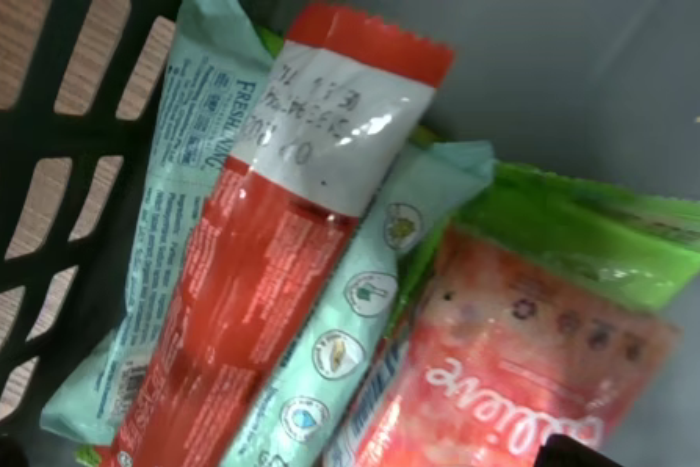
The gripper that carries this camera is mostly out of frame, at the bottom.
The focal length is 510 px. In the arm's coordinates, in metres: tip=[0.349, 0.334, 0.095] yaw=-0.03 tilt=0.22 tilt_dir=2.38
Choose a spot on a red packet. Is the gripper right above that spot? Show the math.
Red packet: at (270, 268)
Spot straight below the gripper: (309, 363)
Offset right in the image ≈ -0.010 m
Offset up in the image ≈ 0.027 m
Image right, in the arm's axes = (cos(yaw), sin(yaw)) = (cos(-0.03), sin(-0.03)) = (1.000, -0.030)
Image up, in the arm's axes = (-sin(yaw), cos(yaw)) = (0.030, 1.000)
Move = offset right × image right + offset up × image up = -0.010 × (1.000, -0.030) + 0.027 × (0.030, 1.000) = (-0.009, 0.027) m
New position = tip + move = (0.349, 0.334) + (-0.009, 0.027) = (0.340, 0.361) m
Length of the move = √((-0.009)² + 0.027²) = 0.028 m
Lined up (within 0.02 m)? 0.028 ≥ 0.02, so no
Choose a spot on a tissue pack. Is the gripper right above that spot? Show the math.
Tissue pack: at (489, 423)
Spot straight below the gripper: (309, 363)
Offset right in the image ≈ 0.045 m
Offset up in the image ≈ -0.008 m
Image right, in the arm's axes = (cos(yaw), sin(yaw)) = (cos(-0.03), sin(-0.03)) = (1.000, -0.030)
Image up, in the arm's axes = (-sin(yaw), cos(yaw)) = (0.030, 1.000)
Move = offset right × image right + offset up × image up = 0.045 × (1.000, -0.030) + (-0.008) × (0.030, 1.000) = (0.045, -0.009) m
New position = tip + move = (0.349, 0.334) + (0.045, -0.009) = (0.394, 0.325) m
Length of the move = √(0.045² + (-0.009)²) = 0.046 m
Lined up (within 0.02 m)? 0.046 ≥ 0.02, so no
